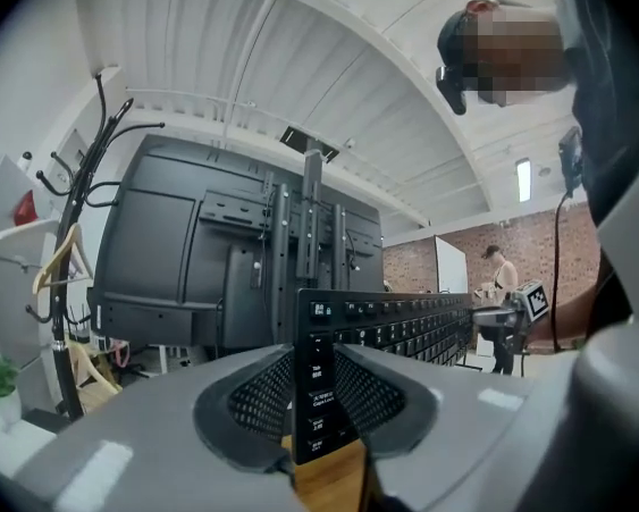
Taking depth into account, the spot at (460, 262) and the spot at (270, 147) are 2.78 meters apart.
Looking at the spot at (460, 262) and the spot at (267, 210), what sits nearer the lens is the spot at (267, 210).
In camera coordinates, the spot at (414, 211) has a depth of 3.45 meters.
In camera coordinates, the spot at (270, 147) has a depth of 1.82 meters.
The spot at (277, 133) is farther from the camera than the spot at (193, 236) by 1.34 meters.
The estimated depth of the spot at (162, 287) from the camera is 0.37 meters.
